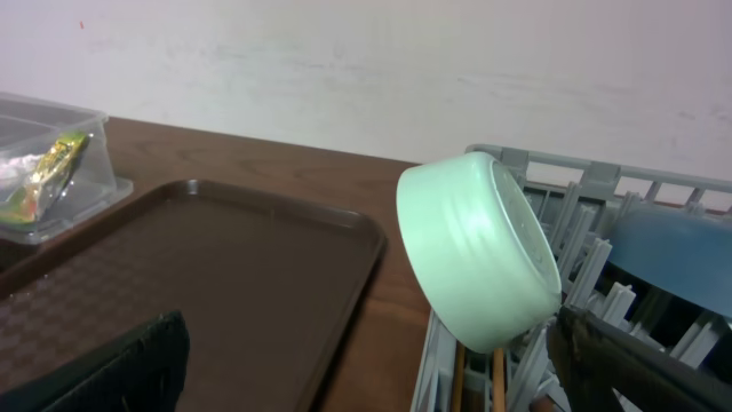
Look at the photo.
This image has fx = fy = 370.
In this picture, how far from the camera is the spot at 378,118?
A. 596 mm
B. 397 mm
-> A. 596 mm
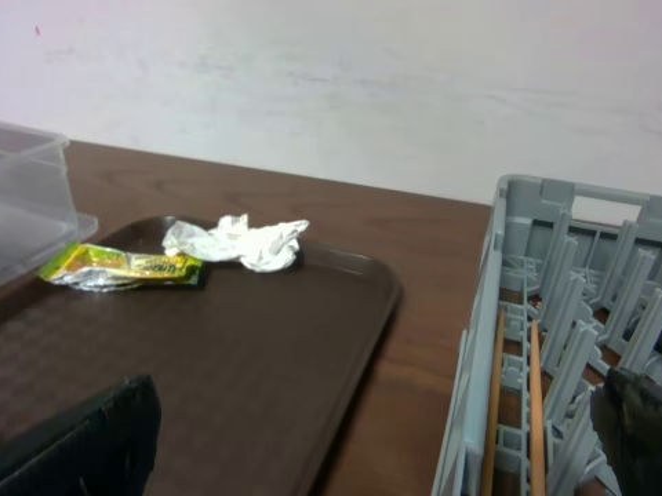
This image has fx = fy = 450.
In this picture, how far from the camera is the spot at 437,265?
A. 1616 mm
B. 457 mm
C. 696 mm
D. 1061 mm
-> B. 457 mm
